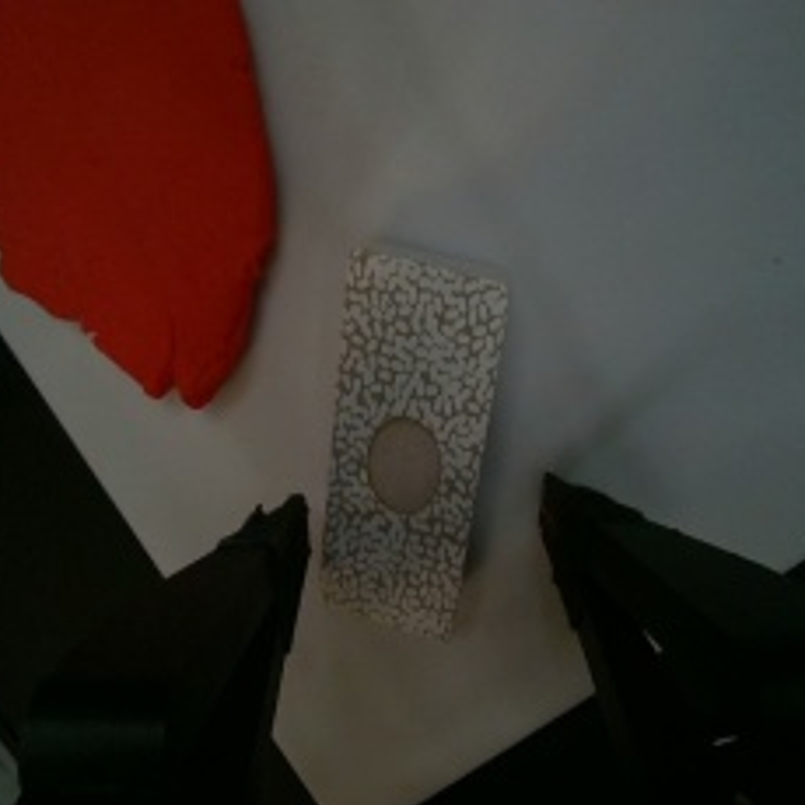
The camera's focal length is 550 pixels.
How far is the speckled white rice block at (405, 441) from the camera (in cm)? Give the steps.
Physical size ~ 3.6 cm
Edge pixels: (335, 434), (481, 449)
Size in pixels = sqrt((481 - 335)**2 + (449 - 434)**2) = 147 px
Distance = focal length * physical size / size in pixels = 550 * 3.6 / 147 = 13.5 cm
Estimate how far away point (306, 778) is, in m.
0.182
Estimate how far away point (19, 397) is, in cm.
17.6
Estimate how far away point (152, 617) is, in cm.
8.8
